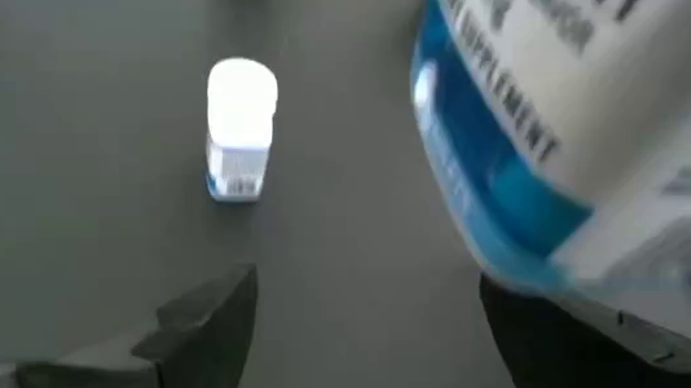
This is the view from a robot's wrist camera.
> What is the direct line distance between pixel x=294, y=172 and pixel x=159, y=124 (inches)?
Roughly 4.3 inches
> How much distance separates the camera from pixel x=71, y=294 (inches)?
Roughly 8.9 inches
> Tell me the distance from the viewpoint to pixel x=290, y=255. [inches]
Roughly 11.1 inches
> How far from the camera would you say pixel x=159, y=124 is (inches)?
Roughly 12.3 inches
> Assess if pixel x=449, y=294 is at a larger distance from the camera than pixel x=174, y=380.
Yes
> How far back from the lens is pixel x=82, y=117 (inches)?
Roughly 11.7 inches
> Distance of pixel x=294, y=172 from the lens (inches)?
Roughly 12.7 inches
